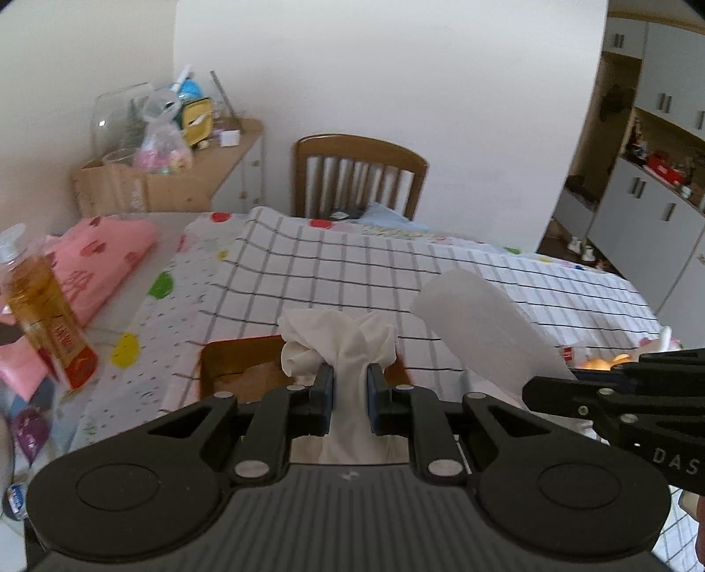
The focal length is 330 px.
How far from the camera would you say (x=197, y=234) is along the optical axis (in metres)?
0.497

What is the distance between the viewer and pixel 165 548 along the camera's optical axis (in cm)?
3.4

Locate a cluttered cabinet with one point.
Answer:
(185, 172)

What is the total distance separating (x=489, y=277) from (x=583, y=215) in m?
2.607

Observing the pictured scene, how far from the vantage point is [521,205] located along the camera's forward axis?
127.4 cm

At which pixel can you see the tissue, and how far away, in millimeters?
(480, 317), 163 millimeters

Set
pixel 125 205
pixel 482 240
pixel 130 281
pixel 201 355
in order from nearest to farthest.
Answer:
pixel 201 355 < pixel 130 281 < pixel 125 205 < pixel 482 240

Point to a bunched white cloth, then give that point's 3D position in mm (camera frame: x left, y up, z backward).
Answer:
(344, 339), at (3, -22, -157)

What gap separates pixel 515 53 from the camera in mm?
856

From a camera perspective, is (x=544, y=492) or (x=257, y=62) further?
(x=257, y=62)

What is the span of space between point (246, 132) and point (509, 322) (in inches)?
42.10

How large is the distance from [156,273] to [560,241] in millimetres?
2981

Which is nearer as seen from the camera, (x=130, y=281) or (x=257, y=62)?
(x=130, y=281)

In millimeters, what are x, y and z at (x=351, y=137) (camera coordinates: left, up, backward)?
(-7, 519, -1009)

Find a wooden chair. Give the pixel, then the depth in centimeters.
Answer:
[359, 181], 114.3 centimeters

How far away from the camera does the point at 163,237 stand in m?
0.497

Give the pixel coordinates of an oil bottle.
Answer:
(49,308)

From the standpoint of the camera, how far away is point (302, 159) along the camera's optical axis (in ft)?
3.487

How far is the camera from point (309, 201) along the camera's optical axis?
1220 millimetres

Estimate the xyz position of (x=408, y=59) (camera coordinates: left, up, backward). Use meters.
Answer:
(-0.200, 0.796, -0.903)

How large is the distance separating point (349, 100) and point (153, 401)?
1.074 m

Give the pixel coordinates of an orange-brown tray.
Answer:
[229, 365]

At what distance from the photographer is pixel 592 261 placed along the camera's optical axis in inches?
87.46
